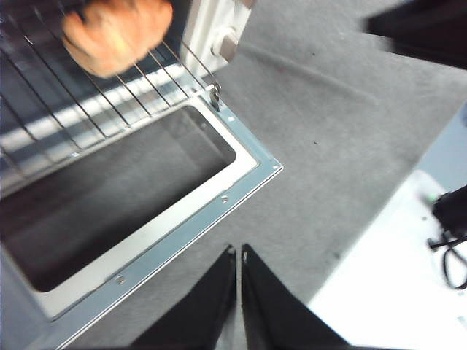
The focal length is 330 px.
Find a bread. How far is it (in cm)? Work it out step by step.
Position in the image: (119, 30)
Endpoints: (63, 39), (162, 39)
Span in the image = 162 − 63 = 99 px
Real span ≈ 9.0 cm
Depth = focal length × real span / span in the image = 330 × 9.0 / 99 = 30.0 cm
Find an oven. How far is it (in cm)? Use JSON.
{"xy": [124, 165], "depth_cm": 36.2}
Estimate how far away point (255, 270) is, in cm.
9.7
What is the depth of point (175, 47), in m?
0.353
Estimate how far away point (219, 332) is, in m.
0.079
